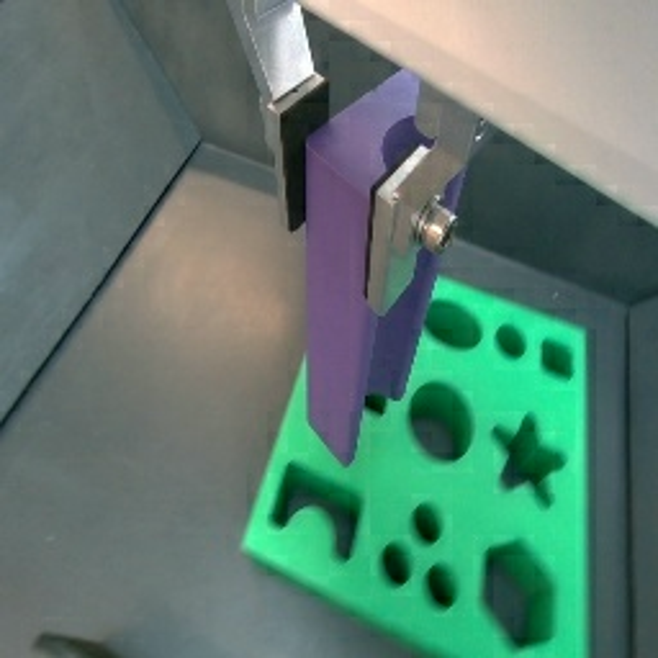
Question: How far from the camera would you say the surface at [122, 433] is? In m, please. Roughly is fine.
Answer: 0.36 metres

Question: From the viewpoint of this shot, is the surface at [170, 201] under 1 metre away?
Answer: yes

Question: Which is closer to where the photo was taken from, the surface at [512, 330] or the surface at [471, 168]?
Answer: the surface at [512, 330]

